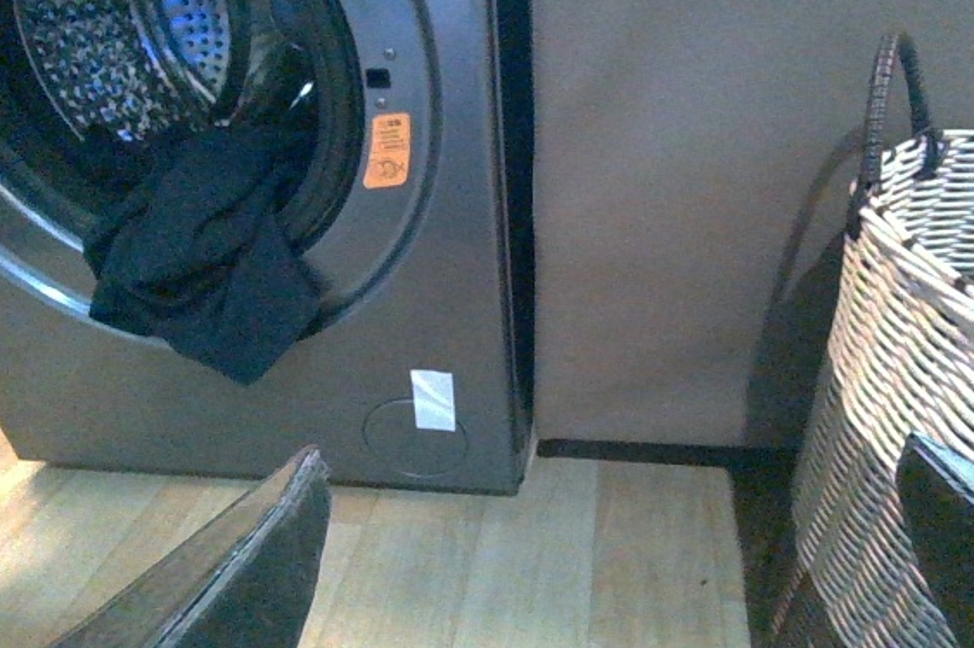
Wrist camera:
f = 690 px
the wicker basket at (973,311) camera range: 12.7 in
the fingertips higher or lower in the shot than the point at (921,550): Higher
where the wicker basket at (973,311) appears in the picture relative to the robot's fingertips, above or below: Above
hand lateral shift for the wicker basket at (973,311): Right 7.7 in
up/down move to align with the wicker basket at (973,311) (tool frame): Down 3.8 in
